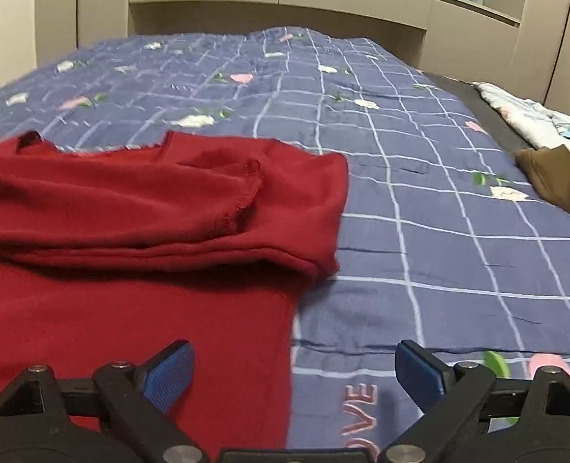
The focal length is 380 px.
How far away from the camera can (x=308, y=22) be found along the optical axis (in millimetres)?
1615

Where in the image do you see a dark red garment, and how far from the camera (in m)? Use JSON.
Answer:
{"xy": [96, 228], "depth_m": 0.221}

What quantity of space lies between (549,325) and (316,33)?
1.117 m

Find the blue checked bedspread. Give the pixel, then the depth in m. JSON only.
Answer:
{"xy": [443, 228], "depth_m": 0.283}

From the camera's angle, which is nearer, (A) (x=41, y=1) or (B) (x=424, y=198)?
(B) (x=424, y=198)

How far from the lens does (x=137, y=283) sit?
7.60 inches

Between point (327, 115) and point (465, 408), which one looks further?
point (327, 115)

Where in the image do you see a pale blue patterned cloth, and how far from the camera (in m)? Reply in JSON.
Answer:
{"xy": [539, 117], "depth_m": 0.858}

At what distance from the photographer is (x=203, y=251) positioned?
20.2cm

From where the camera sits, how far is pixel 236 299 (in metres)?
0.188

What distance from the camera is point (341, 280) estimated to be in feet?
0.729

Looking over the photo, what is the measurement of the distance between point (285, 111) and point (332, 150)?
120 millimetres

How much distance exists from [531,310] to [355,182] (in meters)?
0.179

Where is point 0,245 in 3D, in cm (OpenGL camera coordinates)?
(-19.2, -0.6, -20.5)

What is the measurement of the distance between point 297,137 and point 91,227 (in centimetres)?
24.6

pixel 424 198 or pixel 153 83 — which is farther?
pixel 153 83

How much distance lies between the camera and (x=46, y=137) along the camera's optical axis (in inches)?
15.18

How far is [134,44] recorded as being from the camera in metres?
0.952

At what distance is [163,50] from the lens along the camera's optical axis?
88.2 centimetres

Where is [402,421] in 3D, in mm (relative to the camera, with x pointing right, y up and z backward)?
(52, -84, -150)
